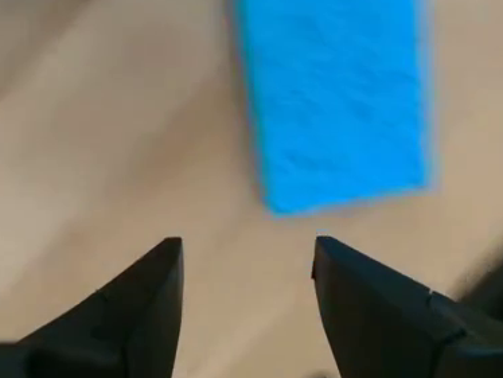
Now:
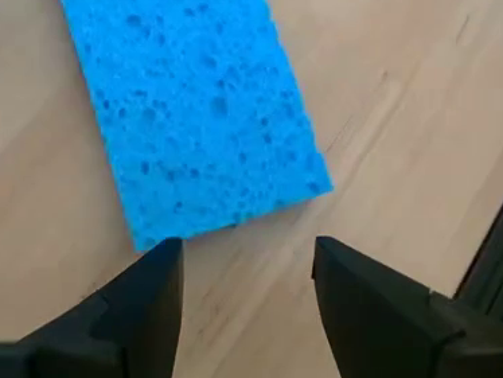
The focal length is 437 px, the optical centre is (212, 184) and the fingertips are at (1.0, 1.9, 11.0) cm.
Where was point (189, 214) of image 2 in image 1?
[316, 195]
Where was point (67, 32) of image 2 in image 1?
[240, 18]
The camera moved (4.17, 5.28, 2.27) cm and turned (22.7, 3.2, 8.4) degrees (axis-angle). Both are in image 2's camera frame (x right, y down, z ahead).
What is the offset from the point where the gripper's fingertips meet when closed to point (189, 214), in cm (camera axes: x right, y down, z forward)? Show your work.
Match in image 1: (316, 195)
Lens distortion: small
Without the rotation = (316, 195) rotated by (-22.7, -3.2, -8.4) degrees = (312, 362)
Shift in y = 362 - 214 = 148 px
Pixels from centre = 362 - 184 = 178 px
Depth = (focal length * move down - pixels from centre * move ahead) / shift = (437 * 5.28 - 178 * 2.27) / 148 = (2307.36 - 404.06) / 148 = 1903.3 / 148 = 12.9 cm
Right of the camera = (x - centre x) * depth / focal length = (189 - 212) * 12.9 / 437 = -0.7 cm
Down from the camera = (y - centre y) * depth / focal length = (214 - 184) * 12.9 / 437 = 0.9 cm
From the fingertips = (right, down, depth) - fingertips = (-0.7, 0.9, 12.9) - (1.0, 1.9, 11.0) = (-1.7, -1.0, 1.9) cm
Would closing now pinch that exact spot? no
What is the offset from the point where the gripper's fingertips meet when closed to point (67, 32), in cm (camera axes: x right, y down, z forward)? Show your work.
Match in image 1: (240, 18)
Lens distortion: small
Without the rotation = (240, 18) rotated by (-22.7, -3.2, -8.4) degrees = (204, 198)
Shift in y = 198 - 32 = 166 px
Pixels from centre = 198 - 184 = 14 px
Depth = (focal length * move down - pixels from centre * move ahead) / shift = (437 * 5.28 - 14 * 2.27) / 166 = (2307.36 - 31.78) / 166 = 2275.58 / 166 = 13.7 cm
Right of the camera = (x - centre x) * depth / focal length = (67 - 212) * 13.7 / 437 = -4.5 cm
Down from the camera = (y - centre y) * depth / focal length = (32 - 184) * 13.7 / 437 = -4.8 cm
From the fingertips = (right, down, depth) - fingertips = (-4.5, -4.8, 13.7) - (1.0, 1.9, 11.0) = (-5.5, -6.7, 2.7) cm
Would closing now pinch that exact spot? no
